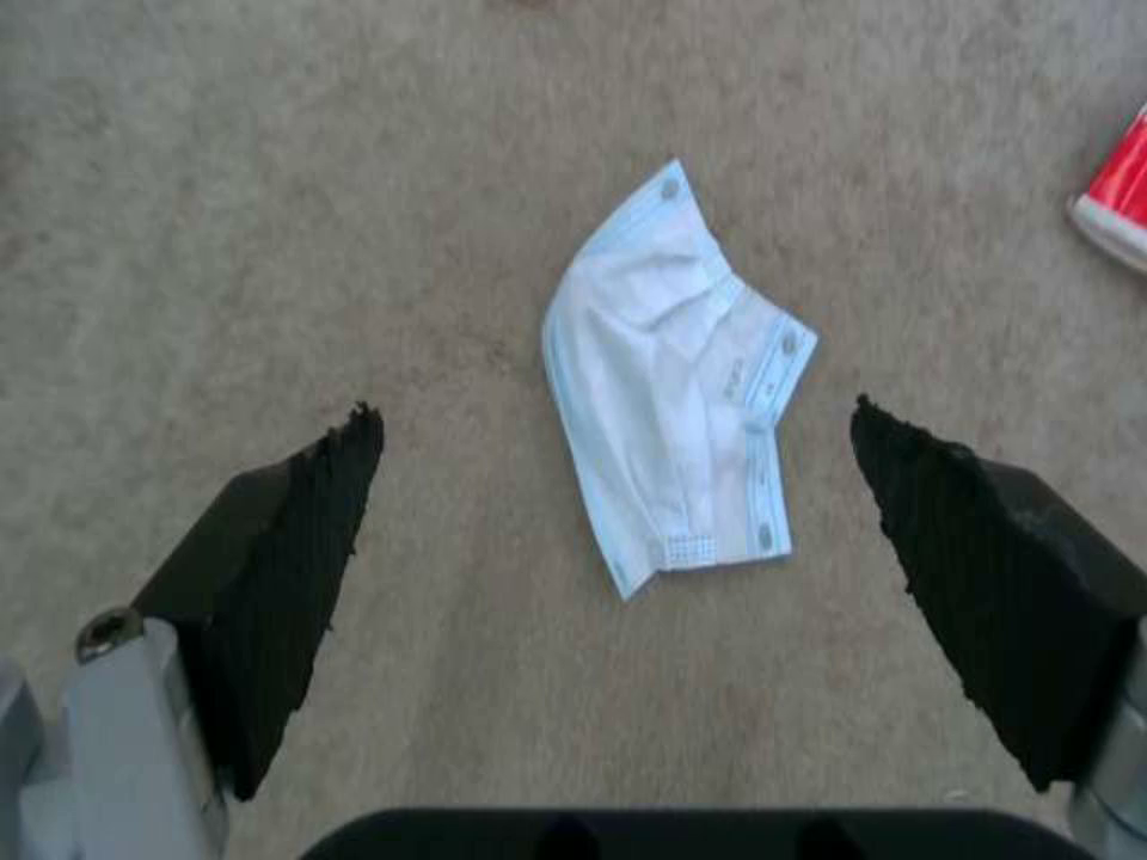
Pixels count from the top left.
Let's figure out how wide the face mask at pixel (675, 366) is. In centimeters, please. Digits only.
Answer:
10.8
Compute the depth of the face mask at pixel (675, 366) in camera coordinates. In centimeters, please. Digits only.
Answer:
22.2
